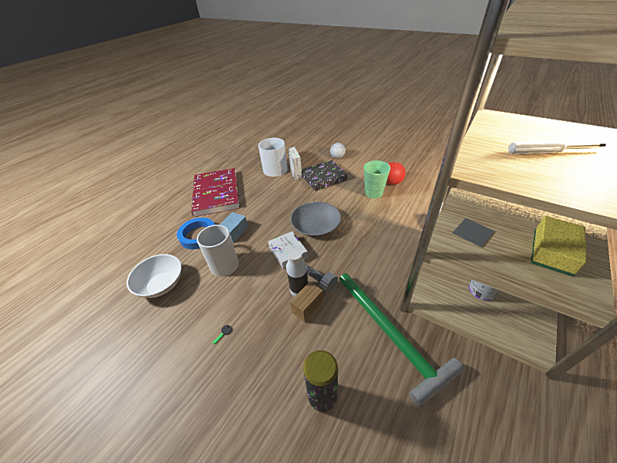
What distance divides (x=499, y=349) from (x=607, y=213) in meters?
0.338

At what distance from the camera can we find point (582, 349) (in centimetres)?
46.7

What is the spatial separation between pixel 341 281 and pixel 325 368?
0.278 metres

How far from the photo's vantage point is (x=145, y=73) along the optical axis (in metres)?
2.081

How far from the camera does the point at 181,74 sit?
6.623 feet

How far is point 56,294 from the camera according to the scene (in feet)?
2.437

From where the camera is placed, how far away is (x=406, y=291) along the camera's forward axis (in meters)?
0.603

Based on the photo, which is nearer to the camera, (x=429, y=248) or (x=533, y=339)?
(x=429, y=248)

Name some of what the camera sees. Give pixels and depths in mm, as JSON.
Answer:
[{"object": "tile", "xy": [473, 232], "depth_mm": 562}, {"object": "block", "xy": [235, 225], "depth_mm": 826}, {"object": "ball", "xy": [338, 150], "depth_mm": 1086}, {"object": "bottle", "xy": [296, 272], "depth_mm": 633}]

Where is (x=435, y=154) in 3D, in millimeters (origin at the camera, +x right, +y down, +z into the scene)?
(471, -285, 1108)

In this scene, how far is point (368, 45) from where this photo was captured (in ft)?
7.509

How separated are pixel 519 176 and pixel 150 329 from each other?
2.441 ft

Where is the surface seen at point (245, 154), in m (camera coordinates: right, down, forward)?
(-0.251, -0.306, 1.189)

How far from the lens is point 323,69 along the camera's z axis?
192.5cm

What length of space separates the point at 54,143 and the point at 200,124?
0.662 meters

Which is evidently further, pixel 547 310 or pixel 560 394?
pixel 547 310

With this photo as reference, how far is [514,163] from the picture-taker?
1.411 ft

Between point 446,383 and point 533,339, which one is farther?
point 533,339
